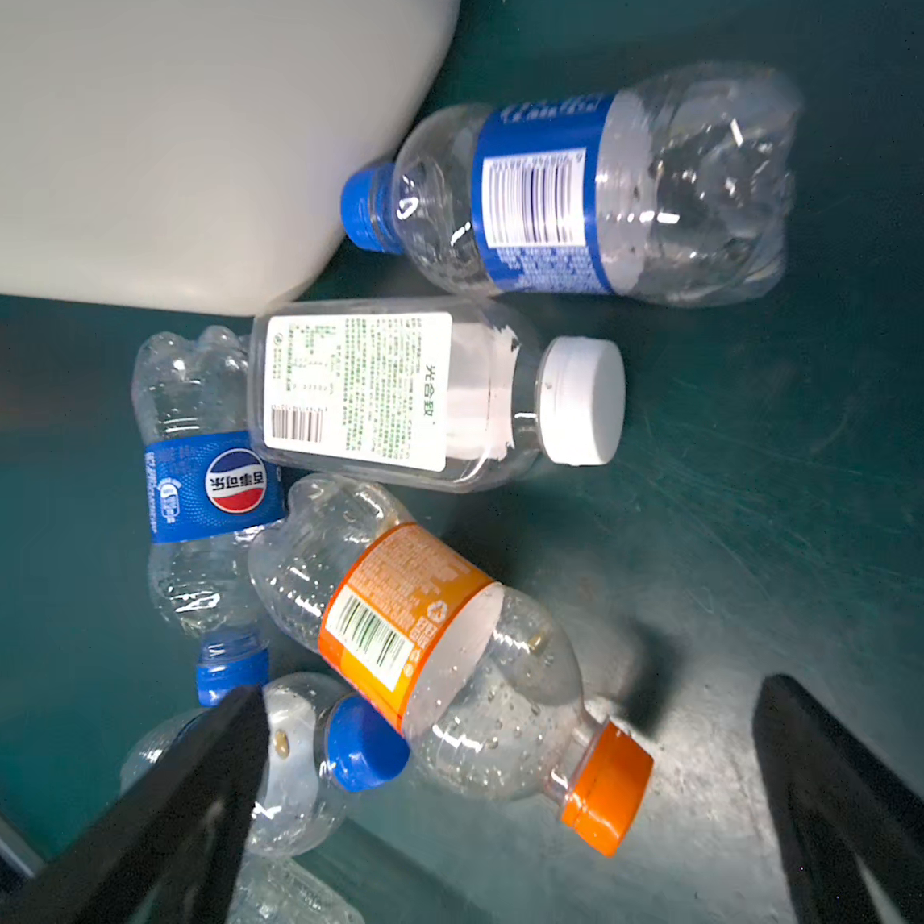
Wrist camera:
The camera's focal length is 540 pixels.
Input: Would the white-labelled bottle at (399, 391) have to shift right in the image to move horizontally toward the orange cap at (603, 801)?
Output: yes
Input: If the white-labelled bottle at (399, 391) were turned to face away from the blue-labelled bottle at (630, 193), which way would it face in the image, right or left?
Output: left
Input: Which of the orange cap at (603, 801) or the blue-labelled bottle at (630, 193) has the larger y coordinate if y increases upward in the image?
Output: the blue-labelled bottle
